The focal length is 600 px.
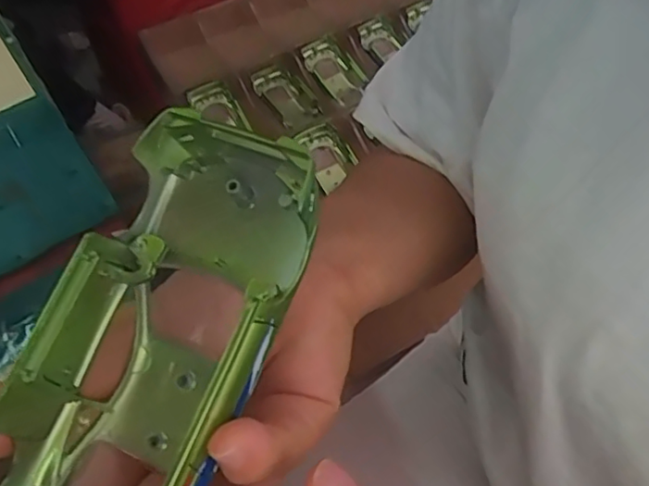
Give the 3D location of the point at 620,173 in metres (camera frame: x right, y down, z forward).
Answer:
(0.094, -0.022, 0.184)

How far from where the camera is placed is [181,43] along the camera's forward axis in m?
0.89

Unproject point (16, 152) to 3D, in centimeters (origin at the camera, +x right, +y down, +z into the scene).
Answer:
(-17.0, -5.0, 34.7)

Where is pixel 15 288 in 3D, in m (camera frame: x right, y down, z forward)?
(-0.141, 0.021, 0.286)

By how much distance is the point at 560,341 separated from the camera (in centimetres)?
21.2

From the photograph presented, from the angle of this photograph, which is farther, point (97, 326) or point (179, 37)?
point (179, 37)

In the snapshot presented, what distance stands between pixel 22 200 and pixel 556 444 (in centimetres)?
28.6

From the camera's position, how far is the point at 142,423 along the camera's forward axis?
172 millimetres

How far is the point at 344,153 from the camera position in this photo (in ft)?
2.27

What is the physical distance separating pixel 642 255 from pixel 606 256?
1.1 centimetres

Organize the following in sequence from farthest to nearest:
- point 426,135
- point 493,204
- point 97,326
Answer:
1. point 426,135
2. point 493,204
3. point 97,326

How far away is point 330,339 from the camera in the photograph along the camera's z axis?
0.628 ft

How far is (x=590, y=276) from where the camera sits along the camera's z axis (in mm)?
197

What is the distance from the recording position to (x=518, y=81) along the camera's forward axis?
0.23 meters

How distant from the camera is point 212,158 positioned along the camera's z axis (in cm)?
17.0

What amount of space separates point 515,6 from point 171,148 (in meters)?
0.15

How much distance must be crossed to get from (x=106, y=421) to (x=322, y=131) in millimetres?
562

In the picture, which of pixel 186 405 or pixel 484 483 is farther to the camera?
pixel 484 483

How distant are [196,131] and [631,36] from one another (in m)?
0.14

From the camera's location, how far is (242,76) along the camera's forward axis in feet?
2.45

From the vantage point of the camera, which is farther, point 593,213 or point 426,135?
point 426,135

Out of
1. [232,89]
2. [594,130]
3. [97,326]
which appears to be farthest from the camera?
[232,89]

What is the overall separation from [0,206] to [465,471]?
13.46 inches
